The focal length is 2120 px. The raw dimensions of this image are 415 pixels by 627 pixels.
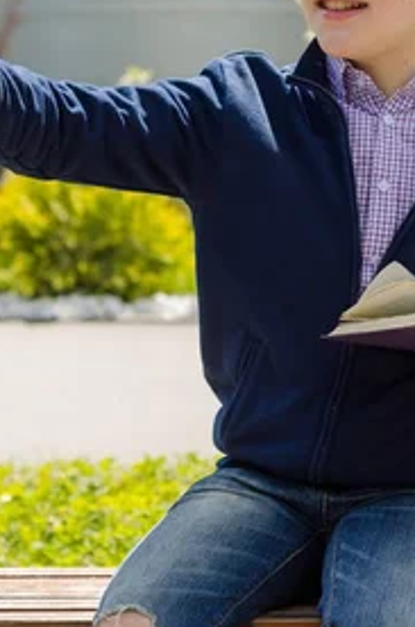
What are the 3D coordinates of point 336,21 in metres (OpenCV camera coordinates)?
(0.21, -0.47, 3.43)

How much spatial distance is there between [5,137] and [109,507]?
2481 millimetres

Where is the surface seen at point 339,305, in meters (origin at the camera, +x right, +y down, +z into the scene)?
(0.21, -0.01, 3.34)

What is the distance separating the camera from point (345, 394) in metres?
3.31

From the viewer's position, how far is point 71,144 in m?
3.36

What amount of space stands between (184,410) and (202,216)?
4309 mm

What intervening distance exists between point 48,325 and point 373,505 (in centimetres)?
689

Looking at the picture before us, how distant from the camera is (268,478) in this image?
11.1 feet

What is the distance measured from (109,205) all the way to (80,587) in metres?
7.17

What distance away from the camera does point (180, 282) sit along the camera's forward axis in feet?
35.0

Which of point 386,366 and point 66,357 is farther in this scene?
point 66,357

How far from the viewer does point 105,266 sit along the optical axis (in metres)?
10.6

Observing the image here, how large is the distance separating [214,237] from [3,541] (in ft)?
6.76

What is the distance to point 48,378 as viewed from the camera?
8559mm

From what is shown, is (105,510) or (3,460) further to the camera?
(3,460)

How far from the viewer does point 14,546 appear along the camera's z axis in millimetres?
5281

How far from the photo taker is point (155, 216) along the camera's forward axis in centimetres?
1066

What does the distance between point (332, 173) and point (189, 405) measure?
14.7 feet

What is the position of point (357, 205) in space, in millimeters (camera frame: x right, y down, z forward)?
(239, -172, 3383)

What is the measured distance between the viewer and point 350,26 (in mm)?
3428

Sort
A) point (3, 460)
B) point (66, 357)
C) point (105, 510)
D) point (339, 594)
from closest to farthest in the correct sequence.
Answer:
point (339, 594) → point (105, 510) → point (3, 460) → point (66, 357)

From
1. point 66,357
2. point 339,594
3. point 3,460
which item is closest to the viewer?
point 339,594

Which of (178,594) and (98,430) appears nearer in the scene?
(178,594)
